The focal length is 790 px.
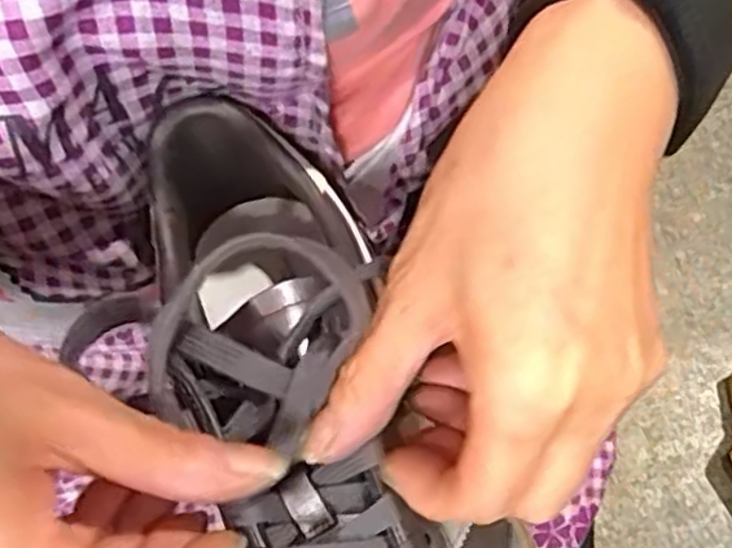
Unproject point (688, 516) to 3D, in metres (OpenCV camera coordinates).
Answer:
(0.392, 0.295, 0.894)

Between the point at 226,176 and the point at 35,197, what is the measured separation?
0.206ft

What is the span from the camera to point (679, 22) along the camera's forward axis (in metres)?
0.185

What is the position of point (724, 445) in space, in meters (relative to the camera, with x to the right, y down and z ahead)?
(0.442, 0.210, 0.908)

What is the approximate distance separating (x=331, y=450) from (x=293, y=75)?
0.362 ft

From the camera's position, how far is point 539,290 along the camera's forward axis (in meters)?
0.176

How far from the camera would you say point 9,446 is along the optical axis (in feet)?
0.598

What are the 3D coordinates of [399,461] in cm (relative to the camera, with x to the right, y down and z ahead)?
(1.0, 5.3, 21.9)

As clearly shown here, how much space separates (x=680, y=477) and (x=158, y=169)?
2.716 feet

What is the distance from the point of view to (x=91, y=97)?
24.7cm

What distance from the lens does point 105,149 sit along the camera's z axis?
0.872 feet

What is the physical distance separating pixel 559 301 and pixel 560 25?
0.068 metres

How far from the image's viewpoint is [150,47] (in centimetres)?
23.6

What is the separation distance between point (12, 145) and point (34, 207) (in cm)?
4.5

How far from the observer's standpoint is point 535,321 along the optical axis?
0.572 ft

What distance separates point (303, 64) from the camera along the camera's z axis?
0.793ft

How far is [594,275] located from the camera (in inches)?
7.00
